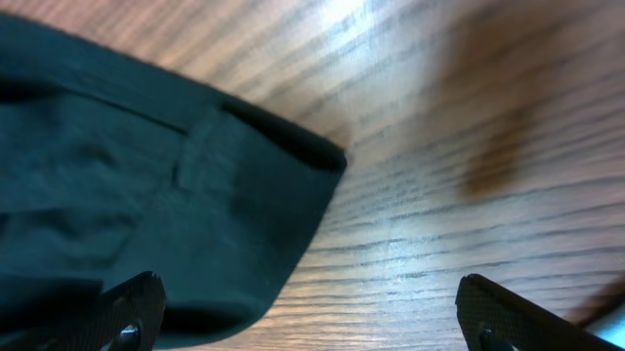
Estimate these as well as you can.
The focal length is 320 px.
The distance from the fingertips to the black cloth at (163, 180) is 9 cm.
